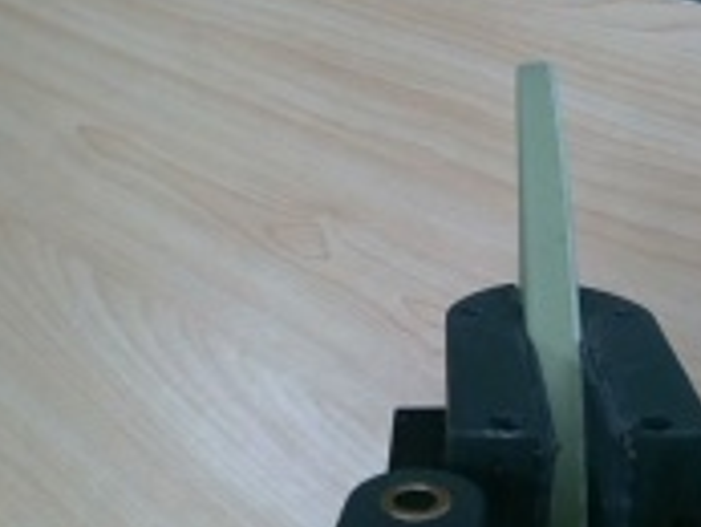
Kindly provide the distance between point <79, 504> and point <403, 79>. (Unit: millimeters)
216 mm
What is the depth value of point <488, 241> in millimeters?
329 mm
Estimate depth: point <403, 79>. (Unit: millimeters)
393 mm
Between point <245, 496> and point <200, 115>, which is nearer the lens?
Point <245, 496>
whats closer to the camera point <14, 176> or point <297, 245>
Point <297, 245>
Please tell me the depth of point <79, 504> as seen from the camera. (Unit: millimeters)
311 mm
